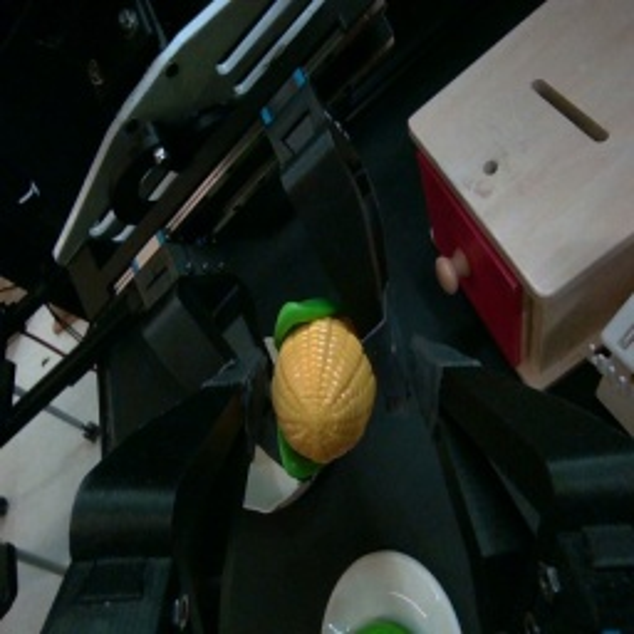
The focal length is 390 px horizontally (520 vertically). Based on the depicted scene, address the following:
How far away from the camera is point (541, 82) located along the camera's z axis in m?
0.263

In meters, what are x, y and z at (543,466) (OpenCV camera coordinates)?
(0.043, 0.022, 0.073)

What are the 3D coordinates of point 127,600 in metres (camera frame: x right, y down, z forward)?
(-0.033, 0.037, 0.067)

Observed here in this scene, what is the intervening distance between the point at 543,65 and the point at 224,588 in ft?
1.006

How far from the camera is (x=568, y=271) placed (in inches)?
8.15

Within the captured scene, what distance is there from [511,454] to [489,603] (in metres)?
0.037

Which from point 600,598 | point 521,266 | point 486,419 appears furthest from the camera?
point 521,266

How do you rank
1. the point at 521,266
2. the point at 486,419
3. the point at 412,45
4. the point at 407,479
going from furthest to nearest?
the point at 412,45, the point at 407,479, the point at 521,266, the point at 486,419

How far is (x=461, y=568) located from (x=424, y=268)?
0.617 ft

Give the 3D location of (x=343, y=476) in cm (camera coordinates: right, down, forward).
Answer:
(1.9, 9.5, 30.5)

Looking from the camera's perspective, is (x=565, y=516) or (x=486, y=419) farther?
(x=486, y=419)

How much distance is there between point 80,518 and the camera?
7.0cm

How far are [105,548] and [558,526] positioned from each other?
8.3cm

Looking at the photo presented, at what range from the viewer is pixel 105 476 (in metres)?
0.076

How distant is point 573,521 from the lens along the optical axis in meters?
0.071

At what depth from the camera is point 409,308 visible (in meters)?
0.347

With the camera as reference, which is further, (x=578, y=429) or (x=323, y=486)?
(x=323, y=486)

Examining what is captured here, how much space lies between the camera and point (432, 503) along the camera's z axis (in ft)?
0.898

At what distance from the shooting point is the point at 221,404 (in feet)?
0.337

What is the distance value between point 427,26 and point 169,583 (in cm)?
52.6

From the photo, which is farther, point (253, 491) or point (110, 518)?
point (253, 491)

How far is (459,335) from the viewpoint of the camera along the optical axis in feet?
1.046
